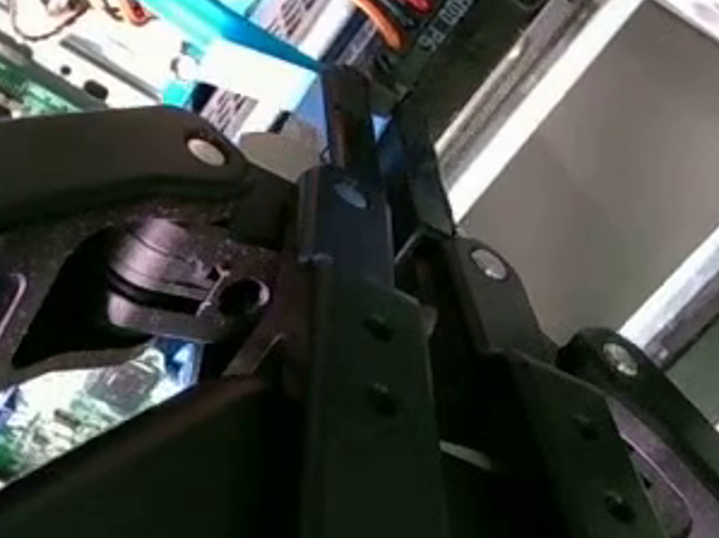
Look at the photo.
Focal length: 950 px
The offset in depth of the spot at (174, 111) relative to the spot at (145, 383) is -24.9 cm.
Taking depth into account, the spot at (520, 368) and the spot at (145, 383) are 28.1 cm apart.
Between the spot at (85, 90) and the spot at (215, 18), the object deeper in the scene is the spot at (85, 90).
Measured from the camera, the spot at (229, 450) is 8.2 cm away.
